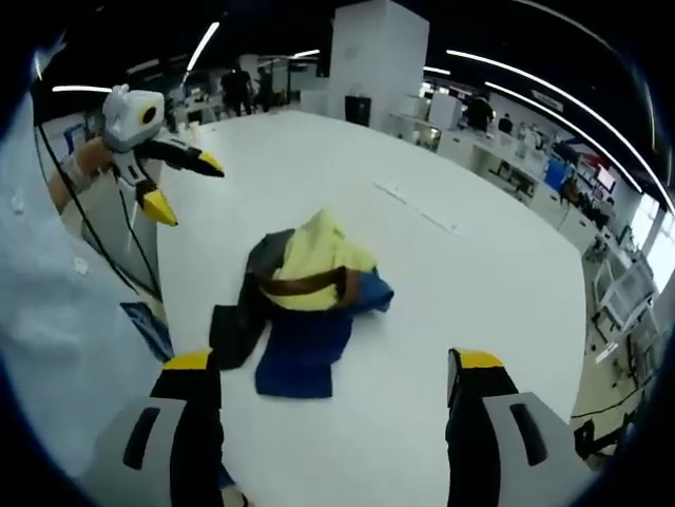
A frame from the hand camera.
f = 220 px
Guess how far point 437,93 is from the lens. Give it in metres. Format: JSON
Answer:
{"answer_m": 1.766}
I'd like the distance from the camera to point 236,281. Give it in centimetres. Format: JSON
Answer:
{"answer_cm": 32.4}
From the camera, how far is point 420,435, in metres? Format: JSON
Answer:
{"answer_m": 0.176}
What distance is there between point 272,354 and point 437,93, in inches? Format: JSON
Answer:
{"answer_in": 106.0}
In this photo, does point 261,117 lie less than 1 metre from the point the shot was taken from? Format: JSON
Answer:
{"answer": false}
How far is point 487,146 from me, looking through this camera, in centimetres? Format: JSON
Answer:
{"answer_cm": 171.5}
